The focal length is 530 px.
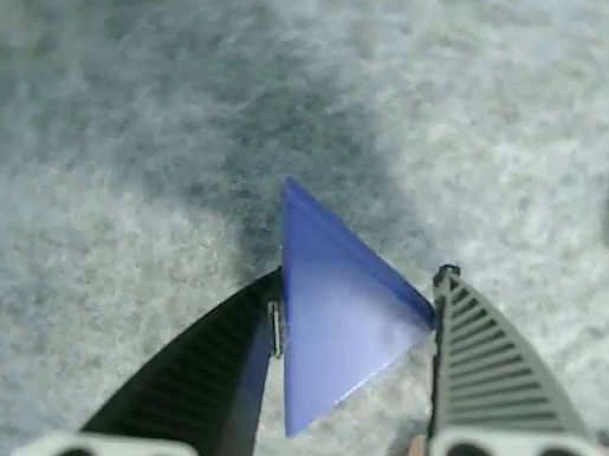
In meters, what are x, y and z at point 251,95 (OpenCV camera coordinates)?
(-0.012, -0.031, 0.123)

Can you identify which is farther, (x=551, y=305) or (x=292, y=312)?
(x=551, y=305)

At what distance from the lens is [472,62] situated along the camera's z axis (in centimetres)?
11.6

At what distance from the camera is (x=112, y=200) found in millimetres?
137

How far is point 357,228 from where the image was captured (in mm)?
136

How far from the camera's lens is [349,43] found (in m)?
0.116

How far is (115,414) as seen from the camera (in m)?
0.085

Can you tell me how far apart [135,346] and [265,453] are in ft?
0.181

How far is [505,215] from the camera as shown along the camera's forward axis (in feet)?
0.434

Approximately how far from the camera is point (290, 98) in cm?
12.2

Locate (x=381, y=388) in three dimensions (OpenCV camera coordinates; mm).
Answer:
(23, 47, 160)

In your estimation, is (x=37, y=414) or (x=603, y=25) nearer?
(x=603, y=25)

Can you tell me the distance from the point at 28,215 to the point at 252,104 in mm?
67

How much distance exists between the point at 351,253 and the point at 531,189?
0.158 feet

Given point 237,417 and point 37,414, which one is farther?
point 37,414

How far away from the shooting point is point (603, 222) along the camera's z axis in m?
0.132

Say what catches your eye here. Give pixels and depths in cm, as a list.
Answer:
- dark blue triangle (342, 311): 12.2 cm
